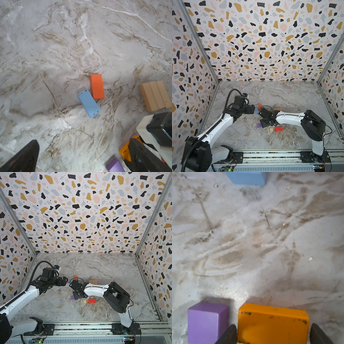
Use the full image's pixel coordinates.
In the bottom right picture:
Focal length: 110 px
Q1. What does the arm have to do, in the gripper's frame, to bring its fingertips to the amber-yellow rectangular block at pixel (272, 315), in millimetres?
A1. 0 mm to the left, then 15 mm up, then 1 mm forward

Q2. What's the left-right separation from the fingertips to the purple wooden cube at pixel (205, 322), in millimetres?
A2. 57 mm to the left

Q3. vertical offset of the purple wooden cube at pixel (205, 322) from the tool axis in the gripper's own frame, in millimetres?
A3. 6 mm up

Q4. Estimate depth: the purple wooden cube at pixel (205, 322). [millimetres]
A4. 94 mm

